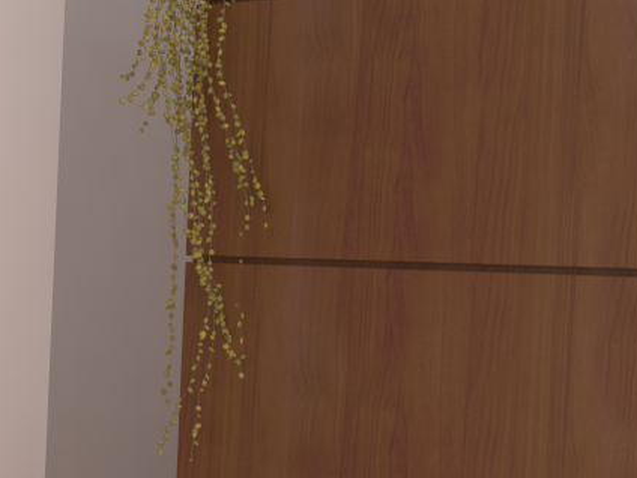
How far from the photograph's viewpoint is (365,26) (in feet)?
6.37

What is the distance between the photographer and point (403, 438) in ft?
6.15

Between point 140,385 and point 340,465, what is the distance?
3078 millimetres

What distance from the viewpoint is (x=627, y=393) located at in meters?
1.71

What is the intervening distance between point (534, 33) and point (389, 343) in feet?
1.56

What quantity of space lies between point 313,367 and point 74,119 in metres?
2.83

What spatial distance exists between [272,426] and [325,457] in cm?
10

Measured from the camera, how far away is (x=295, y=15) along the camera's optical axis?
6.59 ft

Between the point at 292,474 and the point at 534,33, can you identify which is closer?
the point at 534,33

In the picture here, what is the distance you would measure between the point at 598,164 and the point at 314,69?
0.47 metres

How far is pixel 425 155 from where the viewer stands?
74.0 inches

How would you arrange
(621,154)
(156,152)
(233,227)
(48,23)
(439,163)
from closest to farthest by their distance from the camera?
(621,154) → (439,163) → (233,227) → (48,23) → (156,152)

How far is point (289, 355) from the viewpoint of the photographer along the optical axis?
1982mm

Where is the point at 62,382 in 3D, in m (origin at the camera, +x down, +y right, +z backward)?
(0.49, -0.86, -4.57)

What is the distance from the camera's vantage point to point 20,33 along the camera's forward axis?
4.66m

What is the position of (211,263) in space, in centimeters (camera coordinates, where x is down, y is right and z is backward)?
(4, -16, -204)

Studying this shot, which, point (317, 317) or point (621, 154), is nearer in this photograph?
point (621, 154)

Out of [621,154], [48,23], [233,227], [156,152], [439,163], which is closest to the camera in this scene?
[621,154]

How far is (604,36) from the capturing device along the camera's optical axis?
1.75 metres

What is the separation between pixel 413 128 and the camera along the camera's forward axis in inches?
74.5

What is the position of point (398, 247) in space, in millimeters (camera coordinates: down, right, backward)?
(12, 115, -1894)

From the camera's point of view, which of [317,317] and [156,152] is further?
[156,152]

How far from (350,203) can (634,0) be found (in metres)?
0.50
